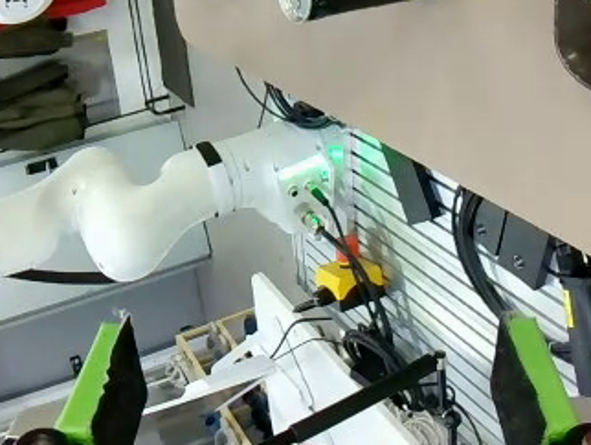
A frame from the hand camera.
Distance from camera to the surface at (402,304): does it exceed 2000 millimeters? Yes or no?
No
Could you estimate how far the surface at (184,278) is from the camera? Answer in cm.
Maybe 464.6 centimeters.
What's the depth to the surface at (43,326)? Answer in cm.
Looks like 428.9 centimeters.
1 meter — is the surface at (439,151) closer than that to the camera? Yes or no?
Yes
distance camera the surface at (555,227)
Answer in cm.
Looks like 44.8 centimeters.
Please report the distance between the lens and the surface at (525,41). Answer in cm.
Somewhere near 41.4 centimeters.
